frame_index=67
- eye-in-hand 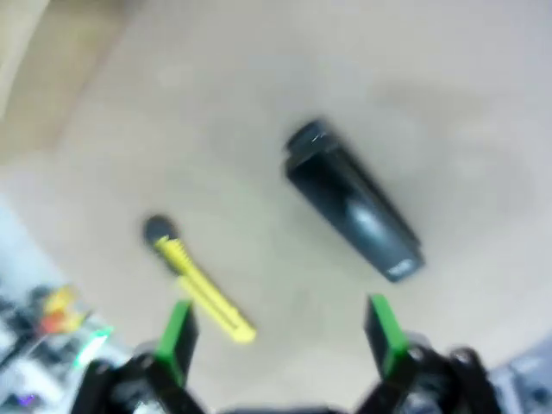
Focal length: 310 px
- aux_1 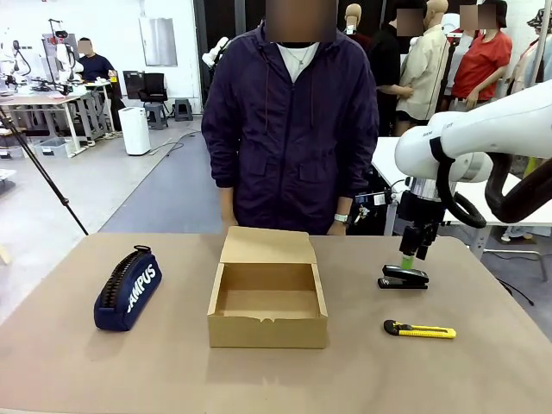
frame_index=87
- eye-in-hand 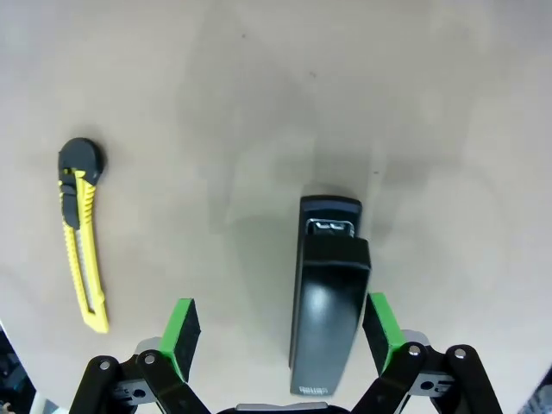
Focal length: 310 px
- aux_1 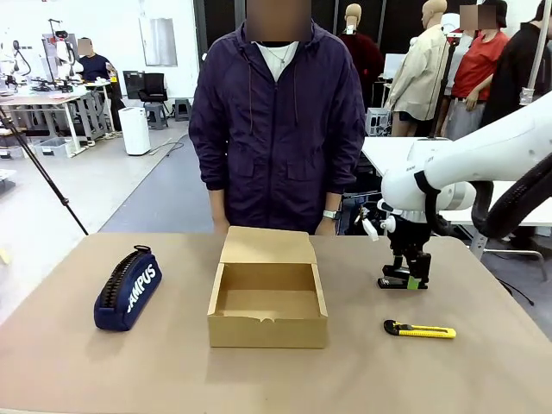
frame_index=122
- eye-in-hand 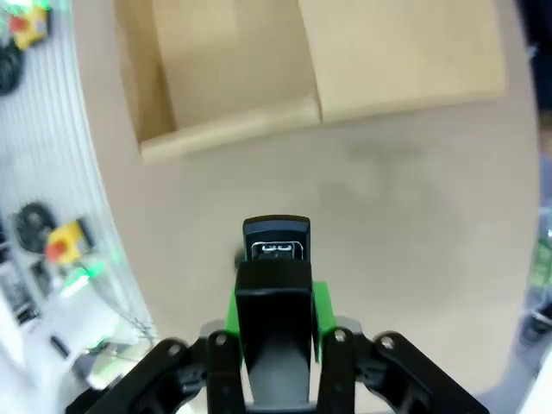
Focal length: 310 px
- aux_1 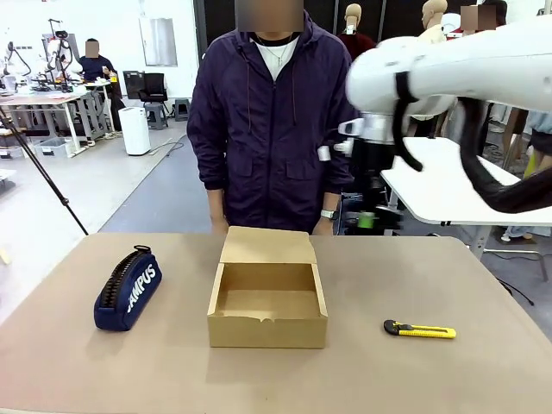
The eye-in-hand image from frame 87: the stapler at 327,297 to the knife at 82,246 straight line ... 17cm
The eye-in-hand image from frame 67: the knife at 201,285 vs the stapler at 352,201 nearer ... the stapler
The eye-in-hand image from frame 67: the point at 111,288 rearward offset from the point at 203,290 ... 5cm
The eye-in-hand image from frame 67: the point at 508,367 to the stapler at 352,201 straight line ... 29cm
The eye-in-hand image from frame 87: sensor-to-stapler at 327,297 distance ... 12cm
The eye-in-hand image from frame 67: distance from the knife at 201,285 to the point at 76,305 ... 43cm
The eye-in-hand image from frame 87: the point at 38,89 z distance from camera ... 16cm
